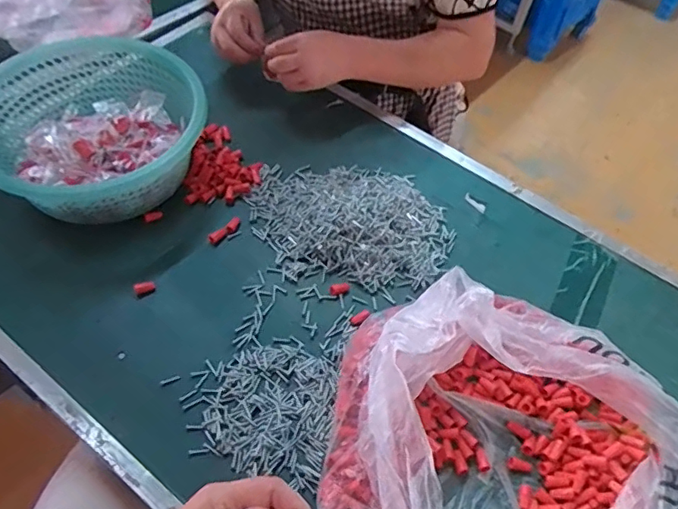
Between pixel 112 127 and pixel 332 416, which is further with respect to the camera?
pixel 112 127

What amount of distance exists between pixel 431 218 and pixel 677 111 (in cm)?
201.1

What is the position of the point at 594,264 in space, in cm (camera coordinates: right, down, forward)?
(33.2, 1.3, 70.6)

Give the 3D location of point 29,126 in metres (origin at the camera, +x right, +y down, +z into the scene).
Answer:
(-0.408, -0.169, 0.733)

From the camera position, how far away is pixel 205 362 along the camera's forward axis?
0.587 metres

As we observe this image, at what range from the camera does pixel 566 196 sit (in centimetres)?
186.2

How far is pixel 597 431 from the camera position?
0.558 meters

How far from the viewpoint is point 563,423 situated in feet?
1.835

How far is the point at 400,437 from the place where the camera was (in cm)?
45.1

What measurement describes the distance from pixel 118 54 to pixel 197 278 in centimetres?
36.8

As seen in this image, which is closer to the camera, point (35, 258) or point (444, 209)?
point (35, 258)

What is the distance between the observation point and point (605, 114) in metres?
2.191

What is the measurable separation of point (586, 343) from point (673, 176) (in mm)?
1749

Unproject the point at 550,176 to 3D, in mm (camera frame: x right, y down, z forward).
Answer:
(743, -273, 1921)

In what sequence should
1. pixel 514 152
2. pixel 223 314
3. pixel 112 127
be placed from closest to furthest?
pixel 223 314, pixel 112 127, pixel 514 152

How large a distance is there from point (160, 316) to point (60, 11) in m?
0.526

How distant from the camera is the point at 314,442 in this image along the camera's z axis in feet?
1.784

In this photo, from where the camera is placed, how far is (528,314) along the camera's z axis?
24.54 inches

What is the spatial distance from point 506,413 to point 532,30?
2145mm

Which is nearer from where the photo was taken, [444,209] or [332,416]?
[332,416]

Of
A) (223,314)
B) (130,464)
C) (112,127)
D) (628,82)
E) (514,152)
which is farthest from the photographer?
(628,82)

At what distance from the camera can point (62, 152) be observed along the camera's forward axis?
0.640 m

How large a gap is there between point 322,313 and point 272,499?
0.990 ft
